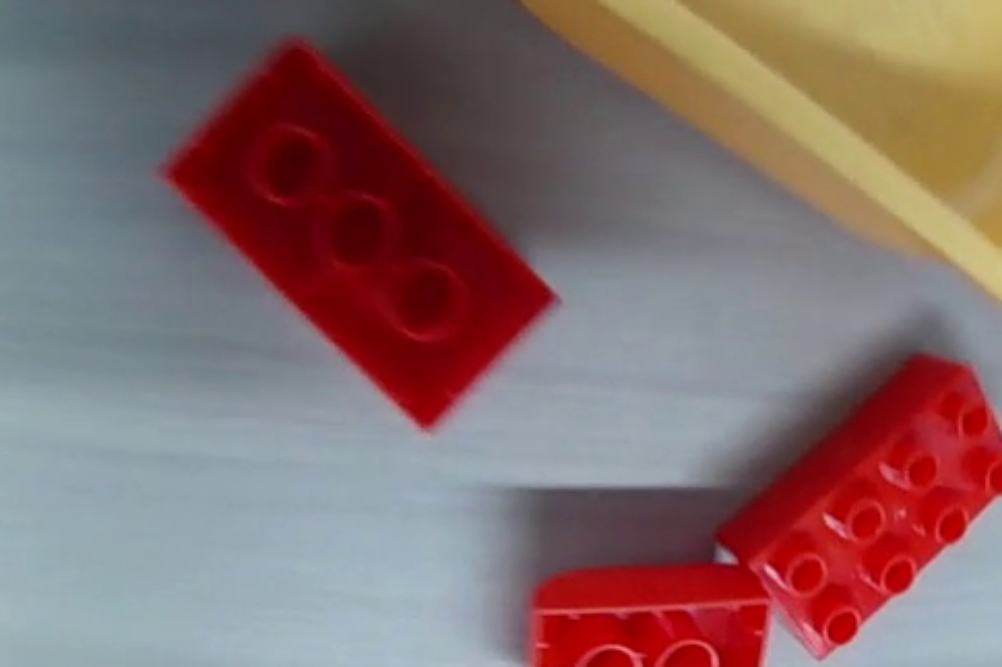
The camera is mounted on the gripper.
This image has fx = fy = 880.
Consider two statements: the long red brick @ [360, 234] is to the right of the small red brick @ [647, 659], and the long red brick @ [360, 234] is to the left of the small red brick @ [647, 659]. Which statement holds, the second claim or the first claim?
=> the second claim
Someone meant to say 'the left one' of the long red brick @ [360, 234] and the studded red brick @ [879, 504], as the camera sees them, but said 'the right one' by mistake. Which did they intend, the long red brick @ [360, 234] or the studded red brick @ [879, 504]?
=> the long red brick
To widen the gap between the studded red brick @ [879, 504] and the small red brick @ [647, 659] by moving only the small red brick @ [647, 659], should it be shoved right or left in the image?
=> left
